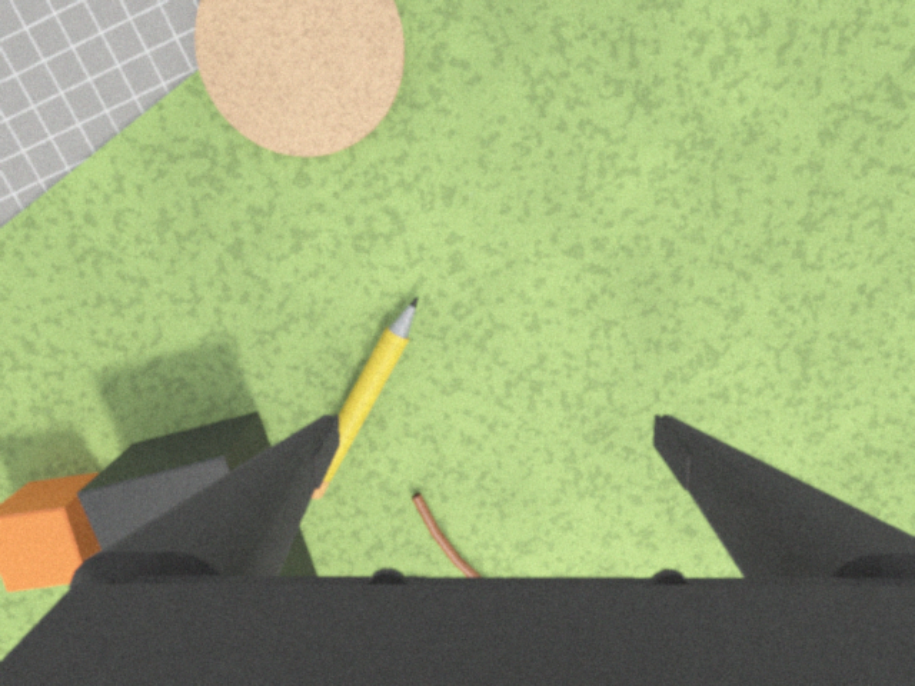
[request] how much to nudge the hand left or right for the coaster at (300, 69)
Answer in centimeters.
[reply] left 7.5cm
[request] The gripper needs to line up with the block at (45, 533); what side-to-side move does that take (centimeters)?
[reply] left 19.1cm
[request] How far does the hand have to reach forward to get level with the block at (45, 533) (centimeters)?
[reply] around 11.6cm
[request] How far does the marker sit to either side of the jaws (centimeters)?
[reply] left 5.0cm
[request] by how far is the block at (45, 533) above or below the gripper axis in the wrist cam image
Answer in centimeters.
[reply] down 9.3cm
